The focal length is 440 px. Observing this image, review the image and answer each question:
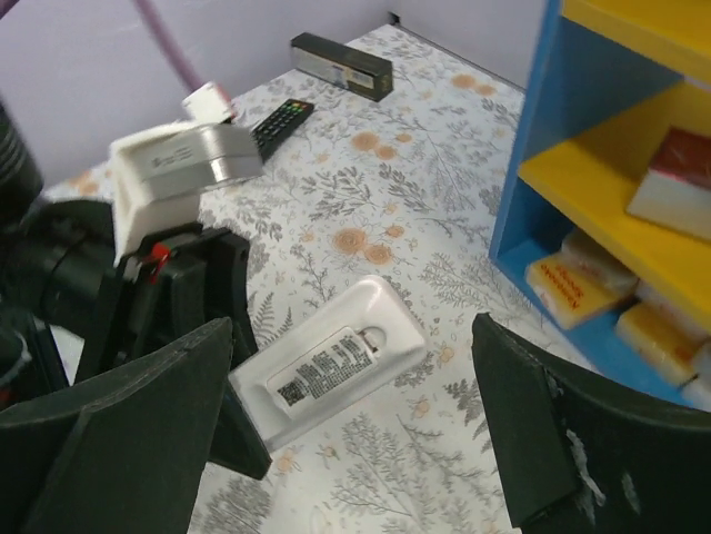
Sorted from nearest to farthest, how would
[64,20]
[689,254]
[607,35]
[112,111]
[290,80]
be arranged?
[607,35]
[689,254]
[64,20]
[112,111]
[290,80]

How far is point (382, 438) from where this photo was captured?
1.268ft

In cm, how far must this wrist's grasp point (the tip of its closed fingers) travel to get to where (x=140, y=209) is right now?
10.4

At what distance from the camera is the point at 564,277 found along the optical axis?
16.31 inches

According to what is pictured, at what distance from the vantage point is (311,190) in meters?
0.576

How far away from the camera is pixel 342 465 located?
37.7cm

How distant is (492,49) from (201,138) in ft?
2.184

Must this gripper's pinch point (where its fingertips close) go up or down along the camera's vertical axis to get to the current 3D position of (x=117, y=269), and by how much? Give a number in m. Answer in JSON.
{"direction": "up", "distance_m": 0.020}

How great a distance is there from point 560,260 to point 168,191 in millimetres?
368

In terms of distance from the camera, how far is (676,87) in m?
0.399

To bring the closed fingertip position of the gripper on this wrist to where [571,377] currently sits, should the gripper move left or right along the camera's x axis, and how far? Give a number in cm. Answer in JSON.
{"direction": "right", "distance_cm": 4.7}

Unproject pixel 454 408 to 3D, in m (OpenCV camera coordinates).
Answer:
(0.090, 0.124, 0.395)

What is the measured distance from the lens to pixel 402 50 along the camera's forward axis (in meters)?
0.758

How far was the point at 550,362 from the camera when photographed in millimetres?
101

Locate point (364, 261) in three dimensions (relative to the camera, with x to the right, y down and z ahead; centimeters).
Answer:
(1.0, -1.1, 50.1)

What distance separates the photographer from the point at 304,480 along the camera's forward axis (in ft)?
1.226

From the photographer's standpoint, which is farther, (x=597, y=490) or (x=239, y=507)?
(x=239, y=507)

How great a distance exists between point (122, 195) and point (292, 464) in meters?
0.288

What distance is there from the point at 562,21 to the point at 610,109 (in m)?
0.139

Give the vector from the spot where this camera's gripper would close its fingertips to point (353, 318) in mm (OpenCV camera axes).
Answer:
(0, 2, 52)

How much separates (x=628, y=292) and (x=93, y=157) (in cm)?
74.2

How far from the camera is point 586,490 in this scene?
7.6 centimetres

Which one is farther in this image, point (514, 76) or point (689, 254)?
point (514, 76)

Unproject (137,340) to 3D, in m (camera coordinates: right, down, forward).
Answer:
(-0.098, 0.031, 0.194)

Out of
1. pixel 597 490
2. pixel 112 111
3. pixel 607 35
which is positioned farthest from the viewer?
pixel 112 111

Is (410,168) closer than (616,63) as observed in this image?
No

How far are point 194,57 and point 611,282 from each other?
660 mm
